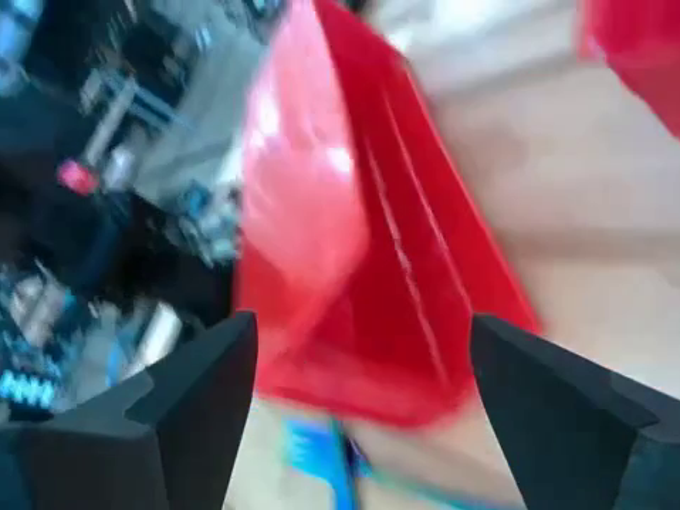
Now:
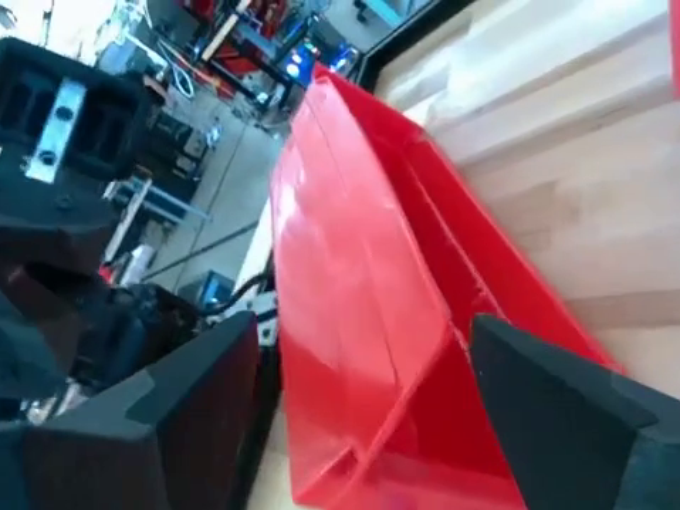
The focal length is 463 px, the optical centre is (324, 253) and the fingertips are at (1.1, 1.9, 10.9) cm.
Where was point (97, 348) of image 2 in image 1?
[65, 242]
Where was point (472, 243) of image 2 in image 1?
[427, 178]
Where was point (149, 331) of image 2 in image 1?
[123, 235]
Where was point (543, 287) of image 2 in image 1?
[480, 223]
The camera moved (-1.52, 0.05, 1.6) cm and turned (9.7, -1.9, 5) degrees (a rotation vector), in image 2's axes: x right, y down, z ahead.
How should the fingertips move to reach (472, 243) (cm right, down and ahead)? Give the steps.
Same point in image 1: (427, 178)
Lens distortion: small
With the camera's turn undone = (427, 178) rotated by (-9.7, 1.9, -5) degrees = (438, 247)
Shift in x = 438 − 472 = -34 px
Pixels from centre = 438 − 324 = 114 px
Depth = (focal length × move right − pixels from centre × move ahead) / shift = (463 × (-1.52) − 114 × 1.6) / (-34) = (-703.76 − 182.4) / (-34) = -886.16 / (-34) = 26.1 cm
Right of the camera = (x − centre x) × depth / focal length = (472 − 324) × 26.1 / 463 = 8.3 cm
Down from the camera = (y − centre y) × depth / focal length = (243 − 253) × 26.1 / 463 = -0.6 cm
From the fingertips = (right, down, depth) − fingertips = (8.3, -0.6, 26.1) − (1.1, 1.9, 10.9) = (7.2, -2.5, 15.2) cm
If I closed now, would that point be between the fingertips? no
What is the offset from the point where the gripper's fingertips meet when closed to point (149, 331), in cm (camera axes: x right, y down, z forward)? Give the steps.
Same point in image 1: (123, 235)
Lens distortion: small, but the parallax is too slight for a reliable depth
Depth by eye ≈ 32.3 cm
Right of the camera = (x − centre x) × depth / focal length = (149 − 324) × 32.3 / 463 = -12.2 cm
Down from the camera = (y − centre y) × depth / focal length = (331 − 253) × 32.3 / 463 = 5.4 cm
From the fingertips = (right, down, depth) − fingertips = (-12.2, 5.4, 32.3) − (1.1, 1.9, 10.9) = (-13.3, 3.5, 21.4) cm
If I closed now, would that point be between the fingertips? no
